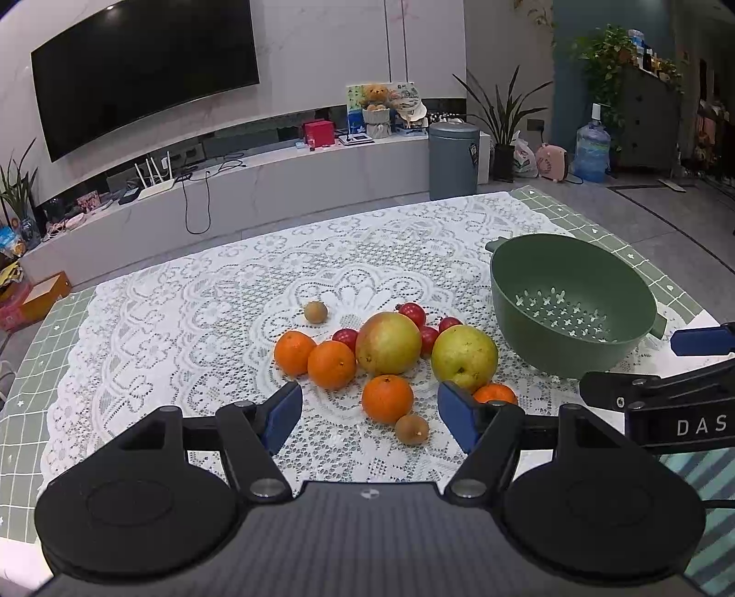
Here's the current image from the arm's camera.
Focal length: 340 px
Q: If the picture were rotated 270 degrees clockwise, would the green colander appear above or below the orange near (386, 394)?
A: Above.
Q: From the camera's viewpoint, on which side of the green colander is the orange near (386, 394) not located: right or left?
A: Right.
